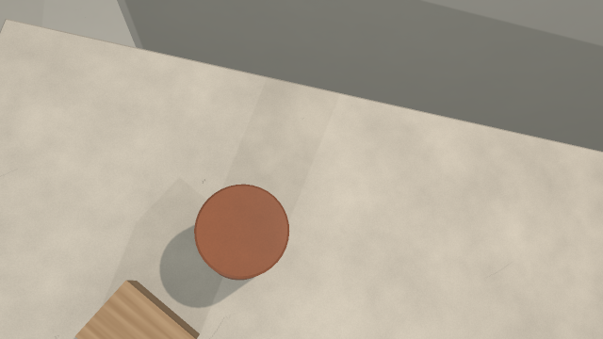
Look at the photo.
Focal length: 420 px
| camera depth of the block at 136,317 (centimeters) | 24.2 |
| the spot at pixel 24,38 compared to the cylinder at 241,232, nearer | cylinder at 241,232 |
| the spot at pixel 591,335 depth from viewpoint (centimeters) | 31.2 |
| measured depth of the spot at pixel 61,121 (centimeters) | 29.4 |
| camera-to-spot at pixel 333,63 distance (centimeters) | 58.3 |
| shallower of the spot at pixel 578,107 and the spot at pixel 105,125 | spot at pixel 105,125 |
